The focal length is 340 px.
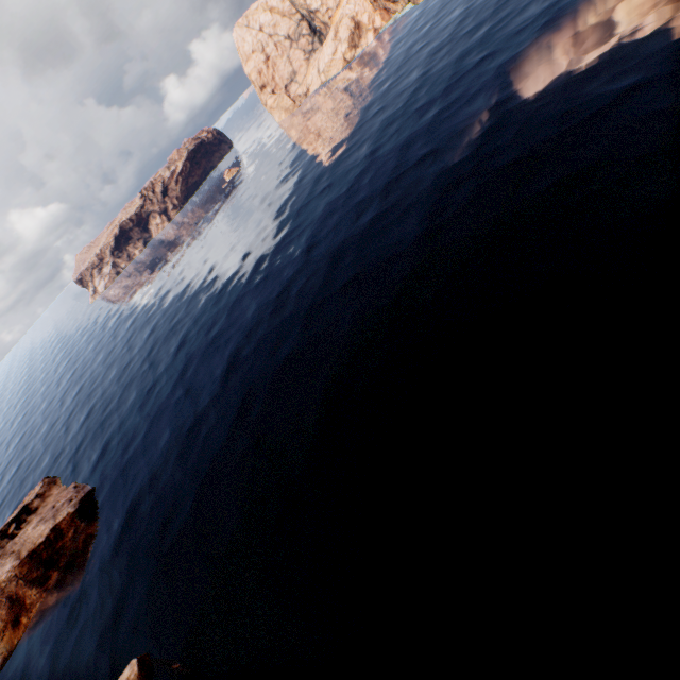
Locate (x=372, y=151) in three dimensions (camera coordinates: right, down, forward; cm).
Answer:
(513, -2988, 5388)

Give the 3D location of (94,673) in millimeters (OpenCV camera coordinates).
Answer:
(-20177, 27324, 27891)

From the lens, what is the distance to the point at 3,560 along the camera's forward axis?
133 ft

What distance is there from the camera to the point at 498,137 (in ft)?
116

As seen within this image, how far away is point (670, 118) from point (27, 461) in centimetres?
11406

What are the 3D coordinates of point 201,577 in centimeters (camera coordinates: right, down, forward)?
(-1087, 1862, 2666)

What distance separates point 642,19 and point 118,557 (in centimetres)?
7298

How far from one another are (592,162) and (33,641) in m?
69.1

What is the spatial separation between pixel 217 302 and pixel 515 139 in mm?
47719

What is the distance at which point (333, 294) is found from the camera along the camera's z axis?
124ft

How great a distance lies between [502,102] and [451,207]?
651 inches

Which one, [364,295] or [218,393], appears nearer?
[364,295]

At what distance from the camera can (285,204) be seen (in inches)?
2586

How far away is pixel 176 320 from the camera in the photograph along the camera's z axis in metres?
66.5

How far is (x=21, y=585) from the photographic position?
1523 inches

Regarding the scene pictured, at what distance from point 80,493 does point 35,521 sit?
6.97 meters

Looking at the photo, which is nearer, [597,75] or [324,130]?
[597,75]

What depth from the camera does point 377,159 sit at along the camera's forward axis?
50.8 meters

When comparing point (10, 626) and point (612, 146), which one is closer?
point (612, 146)

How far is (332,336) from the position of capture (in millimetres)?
33656

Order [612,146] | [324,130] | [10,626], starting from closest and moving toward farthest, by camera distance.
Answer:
1. [612,146]
2. [10,626]
3. [324,130]

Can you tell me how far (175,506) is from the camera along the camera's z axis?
111 ft

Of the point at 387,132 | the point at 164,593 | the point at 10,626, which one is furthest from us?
the point at 387,132
